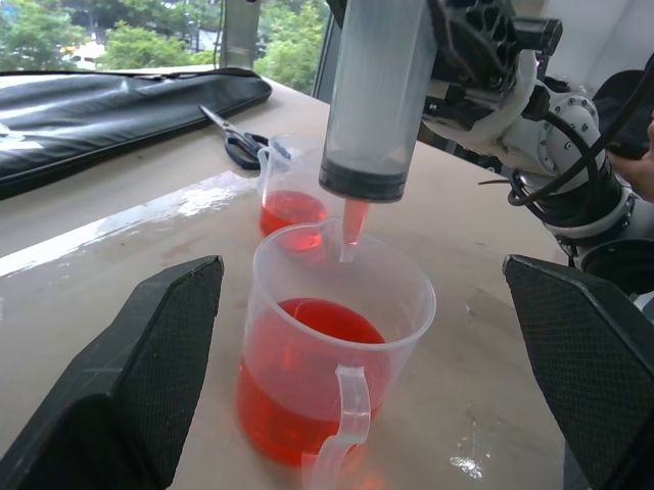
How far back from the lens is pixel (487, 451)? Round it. 0.24 m.
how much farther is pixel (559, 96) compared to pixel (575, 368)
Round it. 0.19 m.
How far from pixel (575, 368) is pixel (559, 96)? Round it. 0.25 m.
